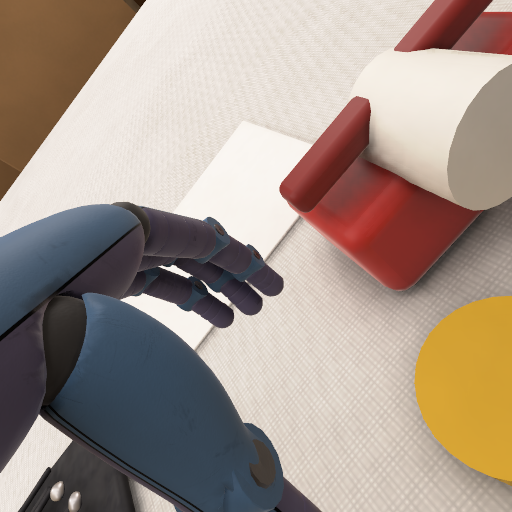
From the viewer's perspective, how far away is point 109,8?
2708 millimetres

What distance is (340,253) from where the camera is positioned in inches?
17.19

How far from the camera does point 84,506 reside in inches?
19.46

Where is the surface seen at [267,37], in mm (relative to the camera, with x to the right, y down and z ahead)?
(24, -455, 860)

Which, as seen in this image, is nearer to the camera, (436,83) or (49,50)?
(436,83)

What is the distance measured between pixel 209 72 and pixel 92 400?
1.04 metres

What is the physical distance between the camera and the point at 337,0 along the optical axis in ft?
2.38

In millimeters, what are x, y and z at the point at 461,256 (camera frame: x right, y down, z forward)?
(172, 0, 344)

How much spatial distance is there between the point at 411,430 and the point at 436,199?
0.17 metres

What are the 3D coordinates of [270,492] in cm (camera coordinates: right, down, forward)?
(0.3, 5.7, 9.9)

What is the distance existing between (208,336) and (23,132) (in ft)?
9.42

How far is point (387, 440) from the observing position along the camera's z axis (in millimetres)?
314

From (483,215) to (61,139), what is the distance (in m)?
2.09

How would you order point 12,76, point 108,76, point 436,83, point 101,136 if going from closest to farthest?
point 436,83, point 101,136, point 108,76, point 12,76

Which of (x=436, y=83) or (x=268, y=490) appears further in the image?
(x=436, y=83)

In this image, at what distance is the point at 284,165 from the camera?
0.58m

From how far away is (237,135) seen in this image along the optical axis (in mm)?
724

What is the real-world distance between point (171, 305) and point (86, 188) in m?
0.81

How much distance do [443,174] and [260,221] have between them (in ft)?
1.07

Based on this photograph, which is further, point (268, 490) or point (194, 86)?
point (194, 86)

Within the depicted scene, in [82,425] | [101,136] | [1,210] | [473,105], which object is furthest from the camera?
[1,210]

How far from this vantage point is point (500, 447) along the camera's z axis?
23.3 centimetres

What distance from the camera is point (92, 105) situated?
6.175ft
